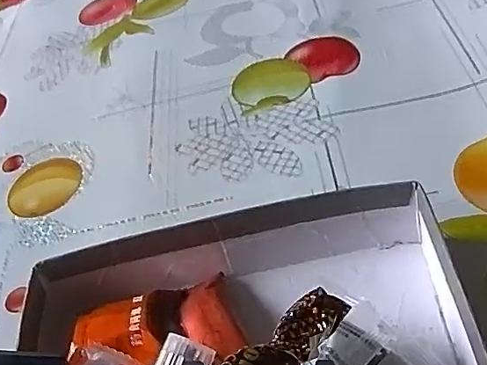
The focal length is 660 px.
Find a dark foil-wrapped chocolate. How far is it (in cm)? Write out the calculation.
Position in the image: (318, 314)
Endpoints: (288, 351), (330, 293)
Apparent size = √((330 - 288)² + (351 - 293)²) = 72 px
Real size ≈ 1.8 cm
Depth = focal length × real size / apparent size = 660 × 1.8 / 72 = 16.5 cm
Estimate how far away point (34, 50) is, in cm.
54.5
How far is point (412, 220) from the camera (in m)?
0.310
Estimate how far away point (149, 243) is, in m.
0.314
